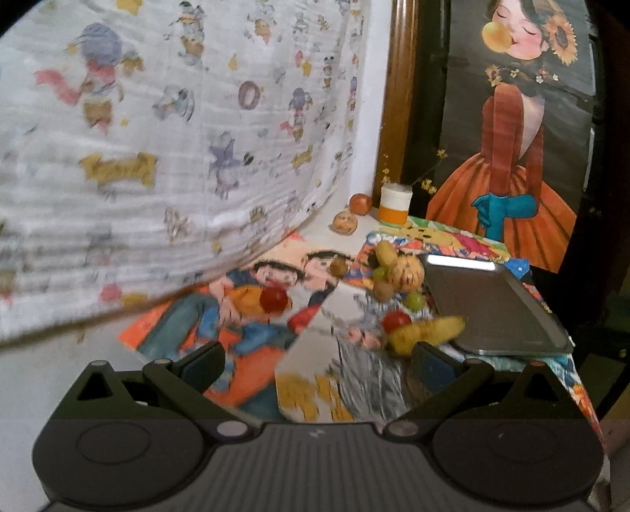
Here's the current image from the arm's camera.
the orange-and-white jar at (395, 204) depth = 0.72 meters.
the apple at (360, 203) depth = 0.78 meters.
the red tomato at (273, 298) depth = 0.32 meters.
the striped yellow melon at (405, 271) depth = 0.38 meters.
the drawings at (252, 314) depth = 0.31 meters.
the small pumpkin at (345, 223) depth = 0.61 meters.
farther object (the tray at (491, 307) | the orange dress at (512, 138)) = The orange dress.
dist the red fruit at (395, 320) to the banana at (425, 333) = 0.04 meters.
